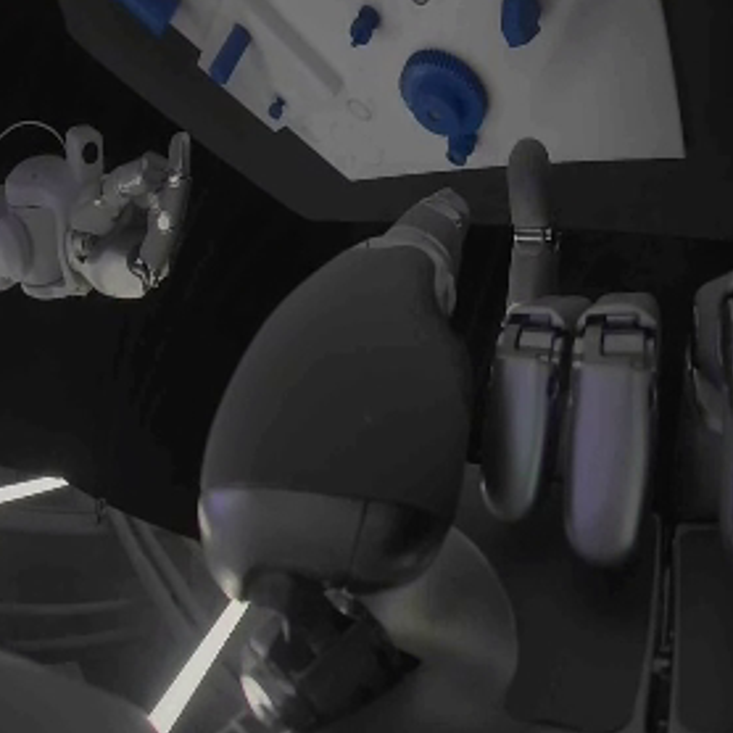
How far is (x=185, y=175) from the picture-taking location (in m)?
0.28

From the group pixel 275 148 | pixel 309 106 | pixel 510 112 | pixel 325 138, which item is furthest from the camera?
pixel 275 148

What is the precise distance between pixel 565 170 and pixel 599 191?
0.100 feet

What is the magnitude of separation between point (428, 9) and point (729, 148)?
7.50 inches

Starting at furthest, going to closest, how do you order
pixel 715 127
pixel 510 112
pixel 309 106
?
pixel 309 106 → pixel 510 112 → pixel 715 127

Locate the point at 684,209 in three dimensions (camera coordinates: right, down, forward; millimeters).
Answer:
(223, -81, 169)

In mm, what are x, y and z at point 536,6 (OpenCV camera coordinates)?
(70, -130, 110)

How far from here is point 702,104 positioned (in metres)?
0.10

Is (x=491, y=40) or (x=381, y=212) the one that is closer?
(x=491, y=40)

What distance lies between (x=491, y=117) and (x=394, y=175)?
165 millimetres

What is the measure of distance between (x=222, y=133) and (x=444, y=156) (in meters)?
0.40

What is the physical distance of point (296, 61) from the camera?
229 millimetres

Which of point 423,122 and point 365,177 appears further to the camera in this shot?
point 365,177

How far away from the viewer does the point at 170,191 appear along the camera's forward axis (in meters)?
0.28

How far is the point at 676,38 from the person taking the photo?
0.08 meters

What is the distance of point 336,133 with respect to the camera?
330 mm

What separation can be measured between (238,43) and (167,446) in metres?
1.07

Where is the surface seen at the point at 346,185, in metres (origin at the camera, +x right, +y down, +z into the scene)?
(-0.033, -0.190, 0.454)

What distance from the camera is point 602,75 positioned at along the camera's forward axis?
0.409ft

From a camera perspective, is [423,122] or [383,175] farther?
[383,175]

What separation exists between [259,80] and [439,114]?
0.18m

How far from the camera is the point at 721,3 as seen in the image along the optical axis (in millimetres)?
57

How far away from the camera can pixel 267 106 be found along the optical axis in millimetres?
316
